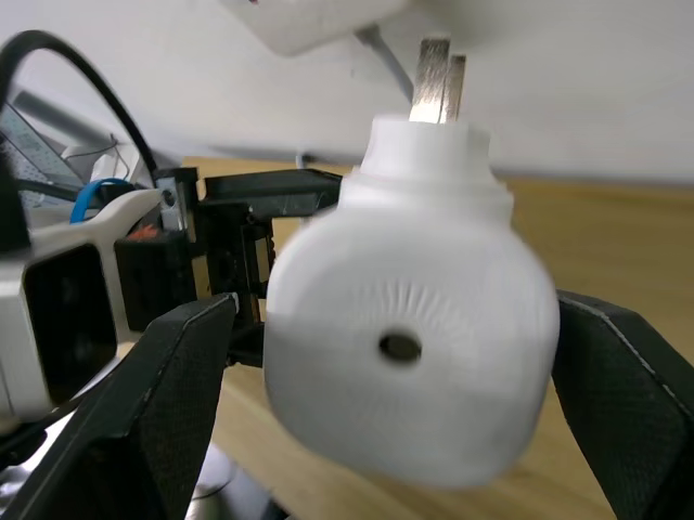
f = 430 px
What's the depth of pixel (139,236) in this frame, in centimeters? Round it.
15 centimeters.

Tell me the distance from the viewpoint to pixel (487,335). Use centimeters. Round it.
8 centimeters.

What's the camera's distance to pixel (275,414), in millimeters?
91 millimeters.

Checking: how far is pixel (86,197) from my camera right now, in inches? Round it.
7 inches.

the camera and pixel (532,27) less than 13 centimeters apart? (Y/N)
N.

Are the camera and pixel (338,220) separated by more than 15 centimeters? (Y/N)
N.

